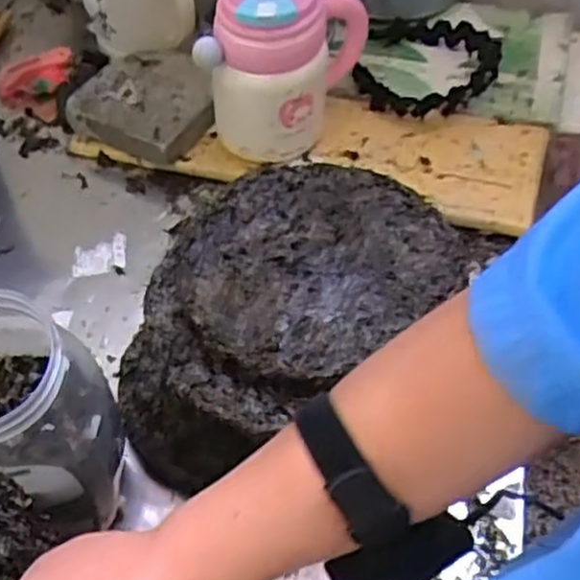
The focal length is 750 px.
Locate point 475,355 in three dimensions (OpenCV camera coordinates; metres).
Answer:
(0.073, 0.027, 0.313)

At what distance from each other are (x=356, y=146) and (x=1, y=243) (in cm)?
38.8

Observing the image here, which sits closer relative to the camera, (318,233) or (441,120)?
(318,233)

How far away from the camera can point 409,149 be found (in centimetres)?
84.6

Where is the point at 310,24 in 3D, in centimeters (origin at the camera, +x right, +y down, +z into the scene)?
(1.5, -24.5, 75.1)

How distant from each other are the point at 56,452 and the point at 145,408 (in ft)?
0.49

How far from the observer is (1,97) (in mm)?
908

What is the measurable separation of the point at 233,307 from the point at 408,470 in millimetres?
233

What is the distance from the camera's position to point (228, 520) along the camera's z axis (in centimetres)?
33.1

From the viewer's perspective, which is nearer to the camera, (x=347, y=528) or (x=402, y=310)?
(x=347, y=528)

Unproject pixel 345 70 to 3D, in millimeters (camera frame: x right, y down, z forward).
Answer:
(57, -238, 884)

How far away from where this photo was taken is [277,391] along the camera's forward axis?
501 mm

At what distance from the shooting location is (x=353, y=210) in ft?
1.95

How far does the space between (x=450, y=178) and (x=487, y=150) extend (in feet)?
0.20

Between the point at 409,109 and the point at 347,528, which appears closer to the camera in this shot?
the point at 347,528

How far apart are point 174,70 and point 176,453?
46.8cm

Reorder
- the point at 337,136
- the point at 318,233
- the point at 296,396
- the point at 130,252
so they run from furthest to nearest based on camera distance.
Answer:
1. the point at 337,136
2. the point at 130,252
3. the point at 318,233
4. the point at 296,396

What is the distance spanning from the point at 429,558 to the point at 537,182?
0.53 meters

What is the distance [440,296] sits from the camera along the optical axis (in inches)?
21.19

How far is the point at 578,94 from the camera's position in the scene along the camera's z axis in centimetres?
89.1

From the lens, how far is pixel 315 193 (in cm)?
59.9

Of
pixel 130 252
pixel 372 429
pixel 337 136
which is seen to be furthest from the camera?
pixel 337 136

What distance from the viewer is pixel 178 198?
2.678 ft
